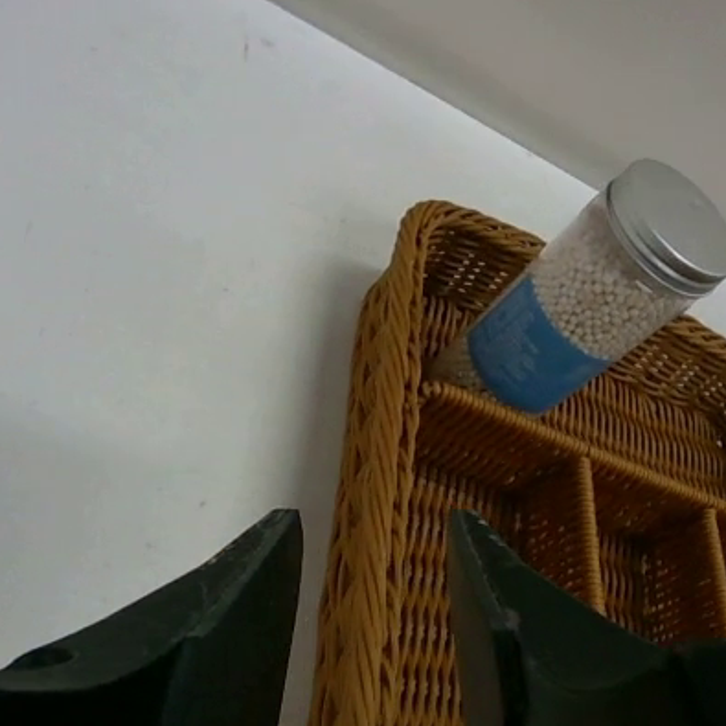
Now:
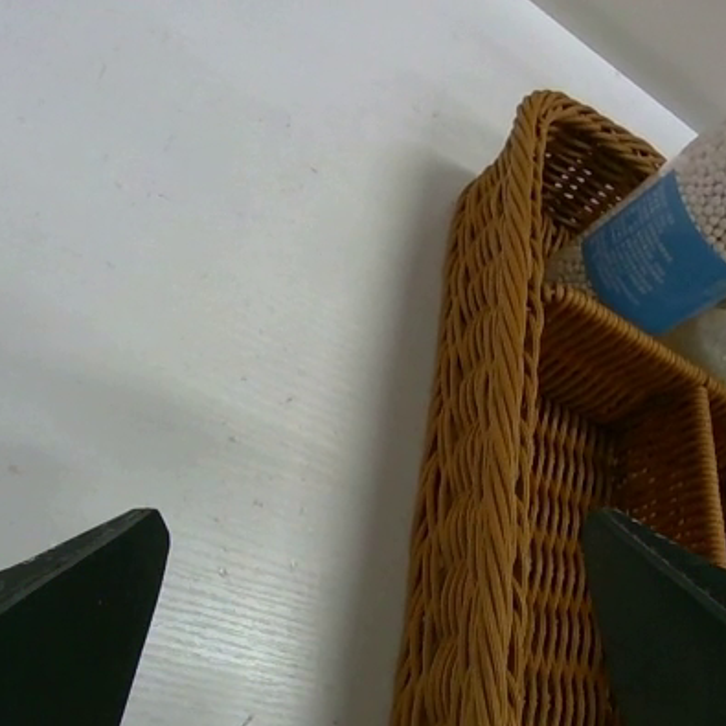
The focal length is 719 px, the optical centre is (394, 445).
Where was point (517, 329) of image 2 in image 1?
[391, 432]
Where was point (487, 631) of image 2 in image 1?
[355, 705]
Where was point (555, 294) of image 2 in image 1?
[433, 391]
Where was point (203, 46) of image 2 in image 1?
[121, 192]
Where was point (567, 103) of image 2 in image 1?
[449, 210]
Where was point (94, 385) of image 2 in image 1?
[22, 510]
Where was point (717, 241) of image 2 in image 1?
[572, 334]
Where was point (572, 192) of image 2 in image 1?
[470, 280]
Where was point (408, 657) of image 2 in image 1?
out of view
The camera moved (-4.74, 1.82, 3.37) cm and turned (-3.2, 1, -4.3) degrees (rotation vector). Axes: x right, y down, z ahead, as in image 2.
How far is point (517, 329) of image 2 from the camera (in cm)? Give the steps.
Same point in image 1: (391, 432)
Lens distortion: small
Corrected for the turn = (391, 432) rotated by (3.2, -1, 4.3) degrees = (381, 391)
Parallax in x = 381 − 517 = -136 px
Pixels from centre = 381 − 394 = -13 px
Depth = (focal length × move right − pixels from centre × move ahead) / parallax = (719 × (-4.74) − (-13) × 3.37) / (-136) = (-3408.06 − (-43.81)) / (-136) = -3364.25 / (-136) = 24.7 cm
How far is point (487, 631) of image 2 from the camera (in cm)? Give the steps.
Same point in image 1: (355, 705)
Lens distortion: small
Corrected for the turn = (355, 705) rotated by (3.2, -1, 4.3) degrees = (326, 657)
Parallax in x = 326 − 487 = -161 px
Pixels from centre = 326 − 394 = -68 px
Depth = (focal length × move right − pixels from centre × move ahead) / parallax = (719 × (-4.74) − (-68) × 3.37) / (-161) = (-3408.06 − (-229.16)) / (-161) = -3178.9 / (-161) = 19.7 cm
